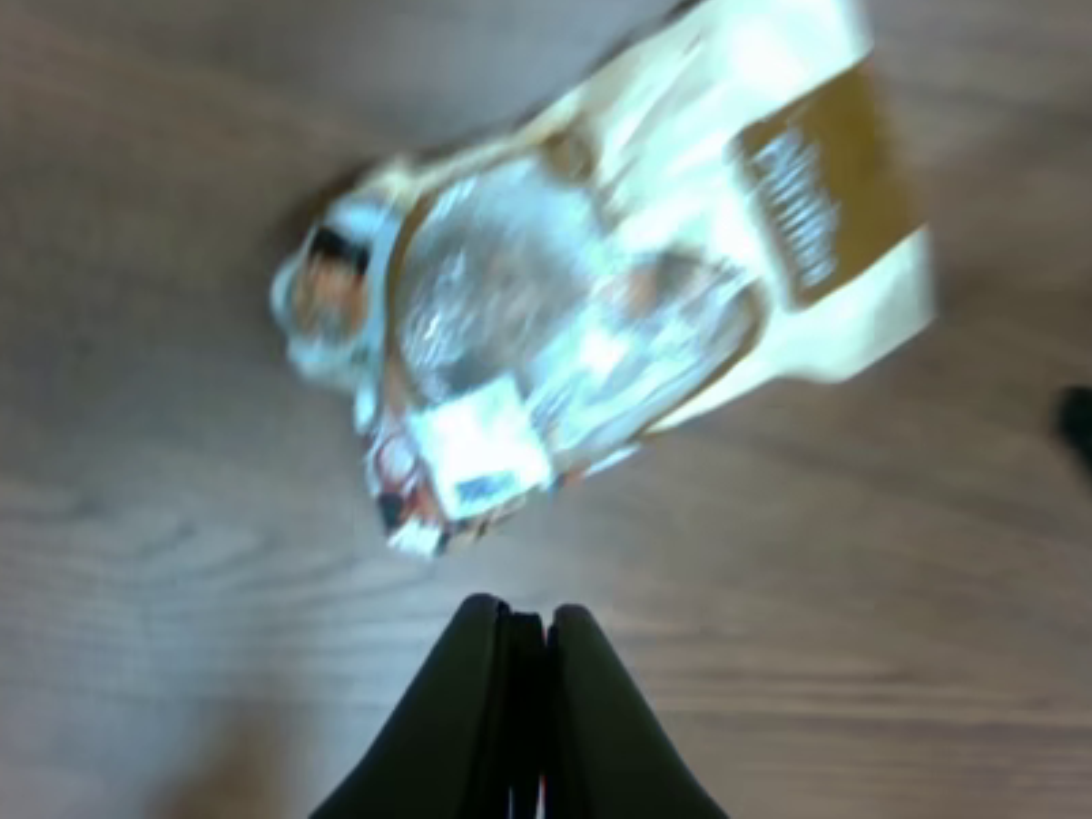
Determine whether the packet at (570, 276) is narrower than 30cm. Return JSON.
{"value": true}
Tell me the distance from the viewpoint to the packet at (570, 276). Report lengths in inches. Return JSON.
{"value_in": 11.3}
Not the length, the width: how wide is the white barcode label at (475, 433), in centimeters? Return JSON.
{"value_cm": 3.7}
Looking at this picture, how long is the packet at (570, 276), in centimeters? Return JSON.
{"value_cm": 20.4}
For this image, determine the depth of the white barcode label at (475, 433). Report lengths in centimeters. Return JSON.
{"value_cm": 29.8}
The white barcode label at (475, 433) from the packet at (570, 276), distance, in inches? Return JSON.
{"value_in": 2.4}
